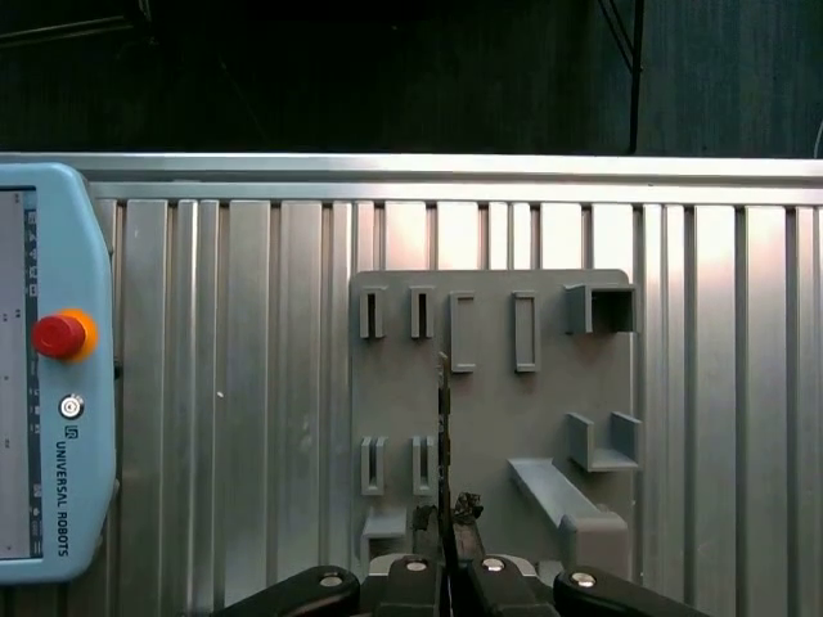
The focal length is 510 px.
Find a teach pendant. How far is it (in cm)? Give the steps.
Pixel: (45, 411)
Endpoints: (57, 163), (57, 581)
Size in pixels = 581 - 163 = 418 px
Real size ≈ 29.1 cm
Distance from the camera = focal length · real size / size in pixels = 510 · 29.1 / 418 = 35.5 cm
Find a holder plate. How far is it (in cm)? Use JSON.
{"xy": [495, 387], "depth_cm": 37.8}
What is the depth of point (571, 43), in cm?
121.3
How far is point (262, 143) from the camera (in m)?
1.202
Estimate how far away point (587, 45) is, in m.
1.213
